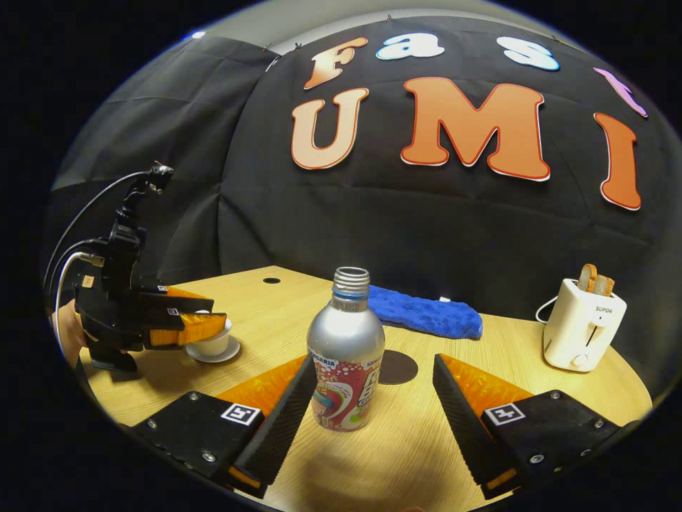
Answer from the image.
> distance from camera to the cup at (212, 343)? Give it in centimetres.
24.7
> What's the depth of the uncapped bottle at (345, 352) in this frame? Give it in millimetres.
142
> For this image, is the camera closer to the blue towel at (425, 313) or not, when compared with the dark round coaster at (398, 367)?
no
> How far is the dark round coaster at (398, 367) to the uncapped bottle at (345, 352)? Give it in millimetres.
195
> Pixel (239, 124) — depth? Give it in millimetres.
795
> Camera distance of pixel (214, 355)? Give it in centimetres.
25.7
